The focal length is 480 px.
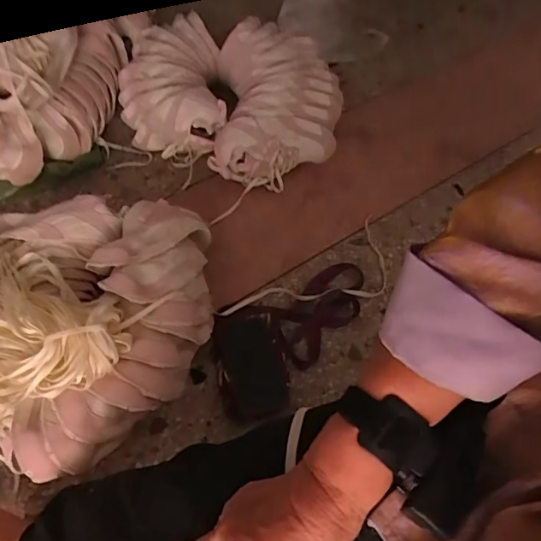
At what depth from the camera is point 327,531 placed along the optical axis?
278 mm

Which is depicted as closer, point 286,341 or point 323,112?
point 286,341

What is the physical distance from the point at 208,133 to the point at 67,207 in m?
0.371

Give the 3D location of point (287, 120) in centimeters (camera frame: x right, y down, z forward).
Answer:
(3.4, -30.3, 97.2)

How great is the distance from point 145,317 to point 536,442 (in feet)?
1.682

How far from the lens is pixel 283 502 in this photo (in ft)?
0.952

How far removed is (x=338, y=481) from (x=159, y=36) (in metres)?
1.059

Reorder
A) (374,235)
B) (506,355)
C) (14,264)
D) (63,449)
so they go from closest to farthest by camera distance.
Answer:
(506,355), (63,449), (14,264), (374,235)

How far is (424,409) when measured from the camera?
289 mm

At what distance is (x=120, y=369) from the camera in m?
0.631

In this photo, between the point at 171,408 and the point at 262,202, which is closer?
the point at 171,408

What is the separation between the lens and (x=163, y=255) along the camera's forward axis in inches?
29.40

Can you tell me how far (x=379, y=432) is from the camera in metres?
0.279

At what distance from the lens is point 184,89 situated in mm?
967

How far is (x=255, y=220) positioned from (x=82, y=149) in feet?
1.294

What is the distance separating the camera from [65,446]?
1.961 feet

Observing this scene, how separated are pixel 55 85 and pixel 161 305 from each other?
1.806 ft

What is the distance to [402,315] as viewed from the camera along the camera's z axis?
294mm

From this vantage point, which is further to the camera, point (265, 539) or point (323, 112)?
point (323, 112)

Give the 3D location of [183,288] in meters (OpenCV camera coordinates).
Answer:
(-0.133, 0.028, 0.730)

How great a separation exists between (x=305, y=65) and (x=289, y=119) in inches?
9.66

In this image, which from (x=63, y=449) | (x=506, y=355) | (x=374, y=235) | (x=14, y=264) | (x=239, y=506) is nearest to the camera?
(x=506, y=355)

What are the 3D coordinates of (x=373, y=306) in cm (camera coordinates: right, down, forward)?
(18.6, 6.5, 86.6)
